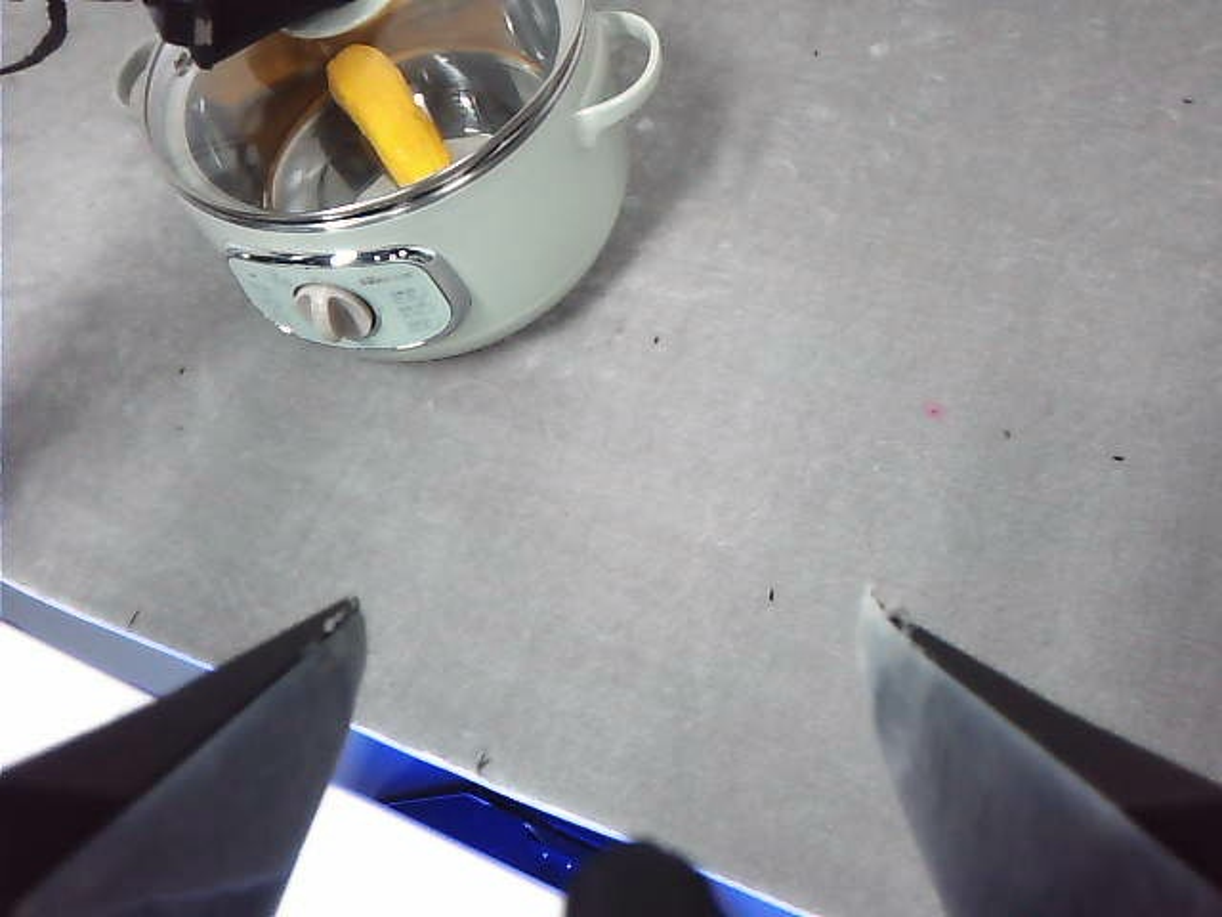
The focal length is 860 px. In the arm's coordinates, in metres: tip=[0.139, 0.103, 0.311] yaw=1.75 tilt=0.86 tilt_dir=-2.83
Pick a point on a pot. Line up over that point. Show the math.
Pot: at (514, 209)
Spot straight below the gripper: (717, 832)
Offset right in the image ≈ -0.085 m
Offset up in the image ≈ 0.272 m
Image right, in the arm's axes = (cos(yaw), sin(yaw)) = (cos(1.75), sin(1.75)) = (-0.178, 0.984)
Image up, in the arm's axes = (-sin(yaw), cos(yaw)) = (-0.984, -0.178)
Move = offset right * image right + offset up * image up = -0.085 * (-0.178, 0.984) + 0.272 * (-0.984, -0.178) = (-0.253, -0.132) m
Goal = tip + move = (0.139, 0.103) + (-0.253, -0.132) = (-0.114, -0.029) m
Length of the move = sqrt((-0.253)^2 + (-0.132)^2) = 0.285 m
Already lined up (within 0.02 m)? 0.285 >= 0.02, so no
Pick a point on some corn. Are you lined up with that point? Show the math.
Corn: at (386, 113)
Spot straight below the gripper: (717, 832)
Offset right in the image ≈ -0.166 m
Offset up in the image ≈ 0.358 m
Image right, in the arm's axes = (cos(yaw), sin(yaw)) = (cos(1.75), sin(1.75)) = (-0.178, 0.984)
Image up, in the arm's axes = (-sin(yaw), cos(yaw)) = (-0.984, -0.178)
Move = offset right * image right + offset up * image up = -0.166 * (-0.178, 0.984) + 0.358 * (-0.984, -0.178) = (-0.323, -0.227) m
Goal = tip + move = (0.139, 0.103) + (-0.323, -0.227) = (-0.184, -0.124) m
Length of the move = sqrt((-0.323)^2 + (-0.227)^2) = 0.395 m
Lined up (within 0.02 m)? 0.395 >= 0.02, so no
